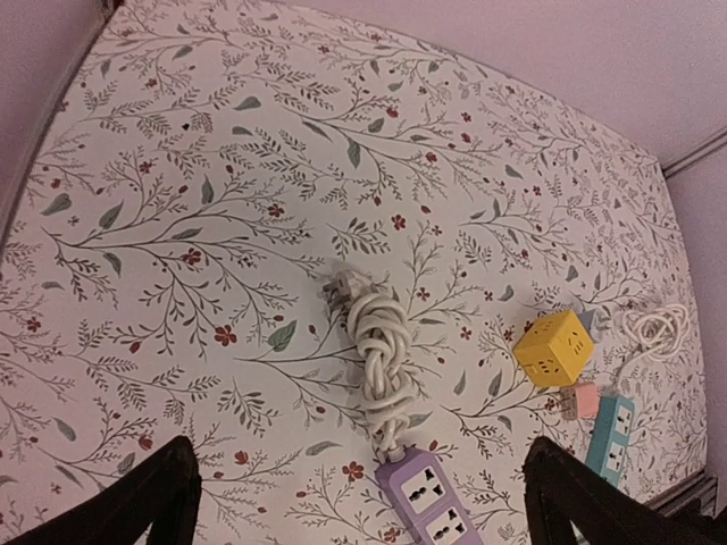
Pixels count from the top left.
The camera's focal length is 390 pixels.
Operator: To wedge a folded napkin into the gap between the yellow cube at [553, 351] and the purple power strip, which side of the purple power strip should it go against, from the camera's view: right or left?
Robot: Right.
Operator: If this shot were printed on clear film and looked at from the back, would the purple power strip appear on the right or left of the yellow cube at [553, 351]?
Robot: Right.
